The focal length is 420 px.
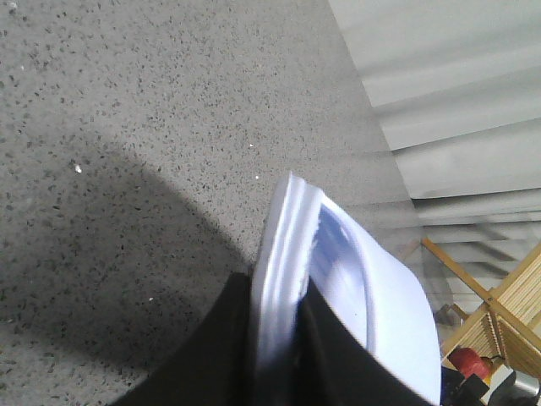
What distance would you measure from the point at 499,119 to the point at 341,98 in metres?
0.310

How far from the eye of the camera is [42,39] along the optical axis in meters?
0.195

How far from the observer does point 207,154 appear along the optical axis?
0.969 ft

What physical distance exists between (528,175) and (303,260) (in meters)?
0.869

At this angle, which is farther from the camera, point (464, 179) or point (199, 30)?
point (464, 179)

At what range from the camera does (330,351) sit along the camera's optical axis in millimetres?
77

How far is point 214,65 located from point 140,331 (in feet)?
0.630

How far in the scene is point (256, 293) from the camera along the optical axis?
9.7 centimetres

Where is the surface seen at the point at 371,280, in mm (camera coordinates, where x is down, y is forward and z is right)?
(31, 139, 34)

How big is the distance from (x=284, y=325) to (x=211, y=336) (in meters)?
0.021

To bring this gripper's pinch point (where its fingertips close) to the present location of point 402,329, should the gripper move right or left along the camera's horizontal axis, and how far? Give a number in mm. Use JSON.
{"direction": "right", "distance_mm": 46}

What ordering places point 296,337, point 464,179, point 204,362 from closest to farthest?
1. point 204,362
2. point 296,337
3. point 464,179

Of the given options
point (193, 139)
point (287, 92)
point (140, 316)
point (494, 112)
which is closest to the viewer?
point (140, 316)

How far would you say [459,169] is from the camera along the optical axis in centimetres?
84.3

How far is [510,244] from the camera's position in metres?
1.052

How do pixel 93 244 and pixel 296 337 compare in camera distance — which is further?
pixel 93 244

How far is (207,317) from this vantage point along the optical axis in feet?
0.286

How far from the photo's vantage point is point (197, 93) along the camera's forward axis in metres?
0.293

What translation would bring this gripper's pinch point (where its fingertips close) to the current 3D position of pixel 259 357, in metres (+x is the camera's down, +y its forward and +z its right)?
(0.004, -0.025, -0.002)

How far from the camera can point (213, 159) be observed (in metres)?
0.301

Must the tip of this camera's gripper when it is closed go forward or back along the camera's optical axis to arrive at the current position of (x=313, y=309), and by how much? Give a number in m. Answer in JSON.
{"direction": "back", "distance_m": 0.024}

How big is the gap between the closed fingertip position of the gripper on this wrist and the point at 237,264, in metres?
0.201

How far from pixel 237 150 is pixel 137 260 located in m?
0.132

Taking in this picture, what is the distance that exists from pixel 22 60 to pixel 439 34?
1.916 ft

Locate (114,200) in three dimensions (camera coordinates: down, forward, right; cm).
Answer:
(0.8, 22.1, -8.3)

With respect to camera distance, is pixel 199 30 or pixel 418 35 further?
pixel 418 35

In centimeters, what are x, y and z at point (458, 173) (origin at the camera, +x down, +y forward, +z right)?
(-2.5, 85.6, 38.3)
